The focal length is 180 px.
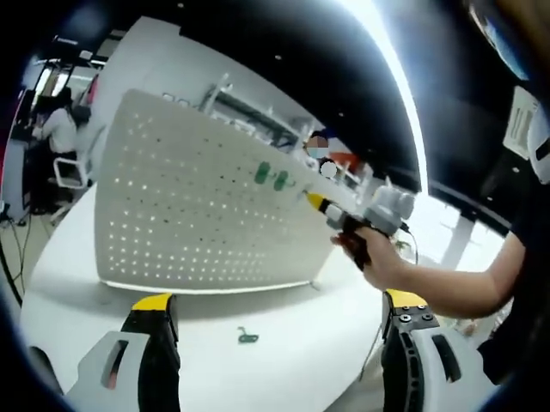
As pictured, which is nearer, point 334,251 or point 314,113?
point 334,251

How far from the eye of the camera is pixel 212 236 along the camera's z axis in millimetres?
349

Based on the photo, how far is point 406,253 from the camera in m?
3.073

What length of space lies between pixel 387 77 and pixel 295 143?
197.9 cm

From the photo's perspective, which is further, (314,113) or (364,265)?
(314,113)

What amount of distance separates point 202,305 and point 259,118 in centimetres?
271.8

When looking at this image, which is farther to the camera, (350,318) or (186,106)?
(350,318)

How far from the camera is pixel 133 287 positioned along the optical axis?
0.273 meters

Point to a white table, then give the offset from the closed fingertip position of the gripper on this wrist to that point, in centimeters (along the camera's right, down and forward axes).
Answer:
(284, 360), offset (1.7, 26.3, 16.0)

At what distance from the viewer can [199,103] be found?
2.170m

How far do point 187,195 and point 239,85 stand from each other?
292.2 cm

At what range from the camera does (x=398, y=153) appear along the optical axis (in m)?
3.510

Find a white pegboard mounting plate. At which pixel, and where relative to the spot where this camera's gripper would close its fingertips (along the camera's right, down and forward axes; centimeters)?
[198,215], offset (-14.4, -4.2, 18.9)

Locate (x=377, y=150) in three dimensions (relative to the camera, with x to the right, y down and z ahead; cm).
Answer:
(247.4, -147.9, 387.8)

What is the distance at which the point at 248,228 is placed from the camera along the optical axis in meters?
0.397

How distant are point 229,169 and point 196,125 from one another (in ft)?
0.328

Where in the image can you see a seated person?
[56, 128]

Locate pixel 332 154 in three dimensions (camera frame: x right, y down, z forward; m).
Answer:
(1.273, -1.320, 4.023)

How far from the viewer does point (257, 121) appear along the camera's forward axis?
271.6 cm

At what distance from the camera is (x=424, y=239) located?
364.8 centimetres

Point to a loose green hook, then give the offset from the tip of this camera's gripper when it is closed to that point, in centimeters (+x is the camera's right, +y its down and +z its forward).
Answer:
[247, 336], offset (-5.8, 20.7, 17.9)
